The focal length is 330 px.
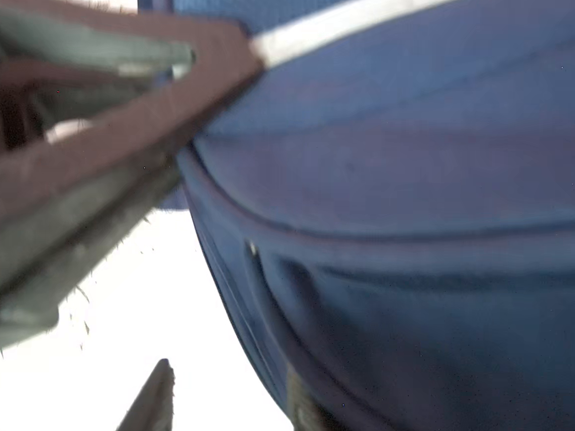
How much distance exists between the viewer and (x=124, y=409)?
0.239m

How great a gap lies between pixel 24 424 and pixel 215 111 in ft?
1.059

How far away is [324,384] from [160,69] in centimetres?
7.8

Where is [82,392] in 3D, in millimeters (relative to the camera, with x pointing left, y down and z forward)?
(161, 129, 247)

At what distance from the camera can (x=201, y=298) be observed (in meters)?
0.236

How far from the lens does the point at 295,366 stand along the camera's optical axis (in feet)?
0.249

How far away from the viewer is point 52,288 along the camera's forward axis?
0.242 feet

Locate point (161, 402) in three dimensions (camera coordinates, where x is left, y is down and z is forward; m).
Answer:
(0.030, 0.041, 0.078)

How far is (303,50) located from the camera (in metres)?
0.081

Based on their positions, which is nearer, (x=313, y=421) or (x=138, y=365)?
(x=313, y=421)

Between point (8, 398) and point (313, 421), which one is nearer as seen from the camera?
point (313, 421)

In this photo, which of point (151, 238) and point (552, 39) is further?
point (151, 238)

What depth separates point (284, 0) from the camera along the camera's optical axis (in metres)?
0.082

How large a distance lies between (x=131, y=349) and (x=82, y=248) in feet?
0.666

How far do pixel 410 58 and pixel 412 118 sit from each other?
0.012 m

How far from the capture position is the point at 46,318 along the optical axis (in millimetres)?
83

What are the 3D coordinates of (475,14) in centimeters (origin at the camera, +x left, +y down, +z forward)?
(-3.5, -3.6, 6.9)

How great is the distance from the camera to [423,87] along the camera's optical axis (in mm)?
69

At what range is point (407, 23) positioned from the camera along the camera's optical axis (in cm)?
7.3

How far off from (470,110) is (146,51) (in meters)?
0.069

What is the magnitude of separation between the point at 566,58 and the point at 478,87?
13mm
